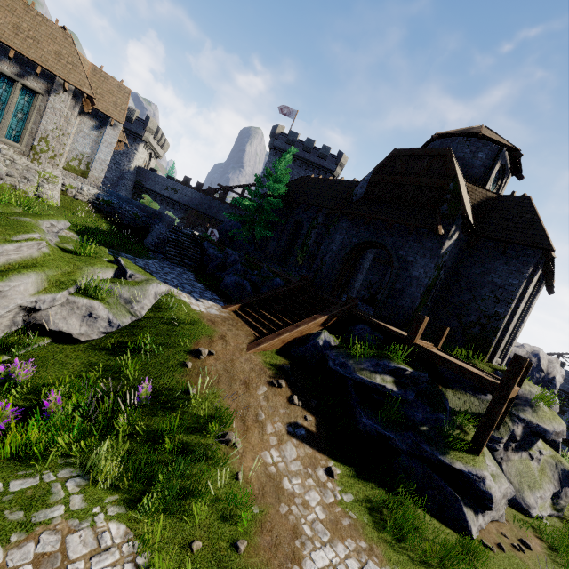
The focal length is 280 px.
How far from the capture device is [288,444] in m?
7.51

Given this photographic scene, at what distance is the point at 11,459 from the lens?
4.75 meters

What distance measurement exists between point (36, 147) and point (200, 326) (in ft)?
62.5

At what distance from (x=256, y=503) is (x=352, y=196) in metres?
15.6

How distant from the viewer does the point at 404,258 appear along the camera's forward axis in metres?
14.1

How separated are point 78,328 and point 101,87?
24.0 m

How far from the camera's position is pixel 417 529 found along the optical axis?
707 cm

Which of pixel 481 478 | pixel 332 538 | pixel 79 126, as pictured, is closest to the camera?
pixel 332 538

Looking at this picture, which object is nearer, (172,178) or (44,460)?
(44,460)

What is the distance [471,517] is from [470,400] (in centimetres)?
451

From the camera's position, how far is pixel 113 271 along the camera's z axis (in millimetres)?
9477

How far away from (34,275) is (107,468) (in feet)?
17.0

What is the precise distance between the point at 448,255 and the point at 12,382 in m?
16.5

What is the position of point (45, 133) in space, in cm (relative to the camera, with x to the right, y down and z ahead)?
(-1556, -982, 1855)

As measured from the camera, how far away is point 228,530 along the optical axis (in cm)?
509

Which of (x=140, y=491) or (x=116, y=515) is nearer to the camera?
(x=116, y=515)

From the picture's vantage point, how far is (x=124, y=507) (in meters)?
4.70

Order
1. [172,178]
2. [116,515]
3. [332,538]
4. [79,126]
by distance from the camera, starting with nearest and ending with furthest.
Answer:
[116,515]
[332,538]
[79,126]
[172,178]

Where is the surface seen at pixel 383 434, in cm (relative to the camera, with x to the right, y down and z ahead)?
(289, 437, 830)

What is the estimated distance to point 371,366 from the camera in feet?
30.3

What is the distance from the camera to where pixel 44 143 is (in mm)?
18641

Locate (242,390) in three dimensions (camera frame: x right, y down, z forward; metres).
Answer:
(-1.20, 3.02, 8.08)

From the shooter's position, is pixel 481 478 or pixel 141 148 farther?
pixel 141 148
